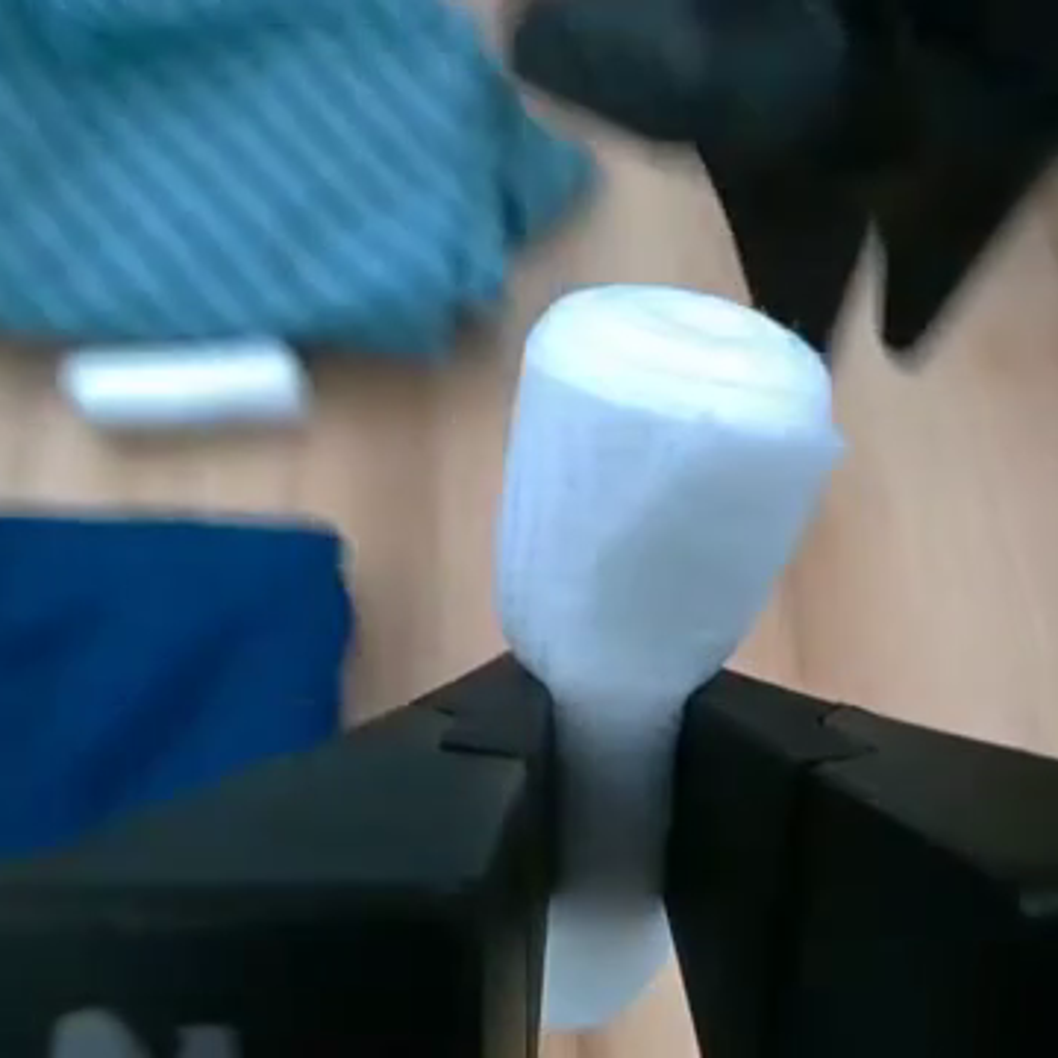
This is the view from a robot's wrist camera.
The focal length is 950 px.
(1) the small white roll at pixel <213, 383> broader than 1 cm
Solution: Yes
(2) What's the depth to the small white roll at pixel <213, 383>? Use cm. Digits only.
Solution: 31.9
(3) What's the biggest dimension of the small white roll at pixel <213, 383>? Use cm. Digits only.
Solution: 8.1
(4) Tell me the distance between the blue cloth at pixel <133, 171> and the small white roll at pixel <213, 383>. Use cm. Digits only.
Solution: 8.0
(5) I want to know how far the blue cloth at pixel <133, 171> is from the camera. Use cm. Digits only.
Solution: 32.4
